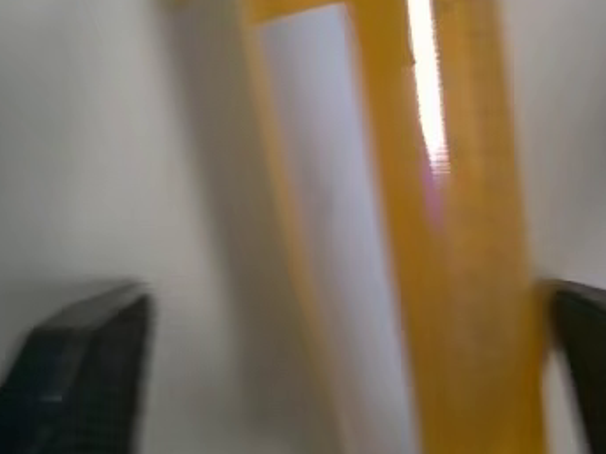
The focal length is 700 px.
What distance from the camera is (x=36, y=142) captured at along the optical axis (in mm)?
104

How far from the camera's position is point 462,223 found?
0.276 feet

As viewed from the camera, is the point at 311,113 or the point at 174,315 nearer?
the point at 311,113

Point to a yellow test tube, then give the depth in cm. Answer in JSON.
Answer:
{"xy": [394, 228], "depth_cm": 8.2}

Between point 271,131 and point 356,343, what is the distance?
2.8 cm

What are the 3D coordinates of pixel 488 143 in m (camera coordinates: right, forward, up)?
(0.023, 0.086, 0.010)

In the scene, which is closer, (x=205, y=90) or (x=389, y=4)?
(x=389, y=4)

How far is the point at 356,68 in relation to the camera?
0.078 meters

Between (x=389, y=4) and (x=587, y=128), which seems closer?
(x=389, y=4)

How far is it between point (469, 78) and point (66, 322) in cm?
5.6

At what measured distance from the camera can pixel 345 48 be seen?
0.078 m

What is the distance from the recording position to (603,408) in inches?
3.48

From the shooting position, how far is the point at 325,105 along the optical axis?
0.080 m

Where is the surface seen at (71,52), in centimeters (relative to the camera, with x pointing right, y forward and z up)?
(-3.3, 10.1, 2.5)

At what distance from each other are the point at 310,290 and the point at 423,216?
1.8cm

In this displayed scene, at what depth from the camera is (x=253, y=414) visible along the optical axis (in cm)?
10.9

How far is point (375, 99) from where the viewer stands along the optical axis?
0.079 m
